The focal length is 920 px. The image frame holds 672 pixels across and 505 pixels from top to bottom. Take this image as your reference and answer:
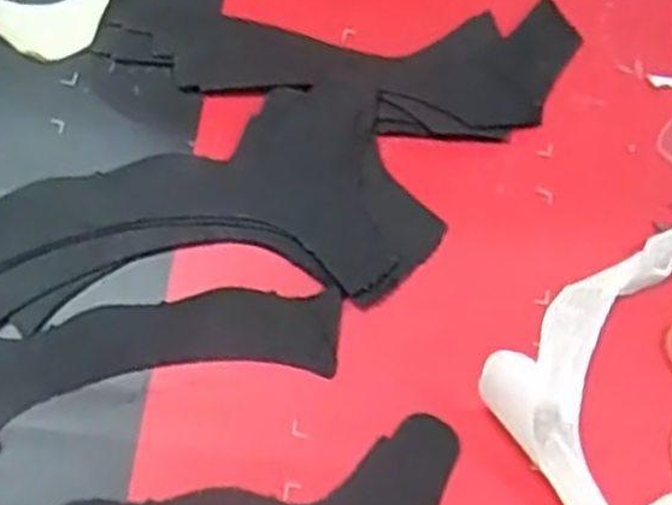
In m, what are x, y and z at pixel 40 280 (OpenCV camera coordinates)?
(-0.122, 0.011, 0.375)

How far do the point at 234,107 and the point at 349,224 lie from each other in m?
0.075

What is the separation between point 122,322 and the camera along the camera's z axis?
1.235 feet

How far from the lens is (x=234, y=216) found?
0.392m

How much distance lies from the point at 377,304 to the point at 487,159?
0.285 feet

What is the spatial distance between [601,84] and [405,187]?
11.2 centimetres

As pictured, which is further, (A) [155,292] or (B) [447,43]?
(B) [447,43]

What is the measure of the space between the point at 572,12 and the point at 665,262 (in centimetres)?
13.2

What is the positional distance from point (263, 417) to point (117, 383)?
6.0 centimetres

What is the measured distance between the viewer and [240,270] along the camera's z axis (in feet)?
1.264

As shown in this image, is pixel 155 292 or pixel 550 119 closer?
pixel 155 292

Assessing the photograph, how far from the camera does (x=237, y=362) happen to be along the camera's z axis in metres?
0.374

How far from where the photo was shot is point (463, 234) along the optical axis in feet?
1.320

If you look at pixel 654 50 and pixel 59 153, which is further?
pixel 654 50

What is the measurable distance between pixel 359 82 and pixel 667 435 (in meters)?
0.199

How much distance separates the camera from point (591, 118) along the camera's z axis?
0.434 metres

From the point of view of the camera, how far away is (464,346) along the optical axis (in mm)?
384

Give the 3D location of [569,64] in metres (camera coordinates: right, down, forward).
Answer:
(0.110, -0.089, 0.443)

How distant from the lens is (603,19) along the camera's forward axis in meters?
0.454

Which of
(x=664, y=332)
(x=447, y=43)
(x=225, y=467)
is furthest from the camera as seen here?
(x=447, y=43)

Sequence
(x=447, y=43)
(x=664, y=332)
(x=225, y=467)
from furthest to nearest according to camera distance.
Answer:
(x=447, y=43)
(x=664, y=332)
(x=225, y=467)

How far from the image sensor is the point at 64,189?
391mm

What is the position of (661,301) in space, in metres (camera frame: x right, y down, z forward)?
(0.138, 0.021, 0.402)
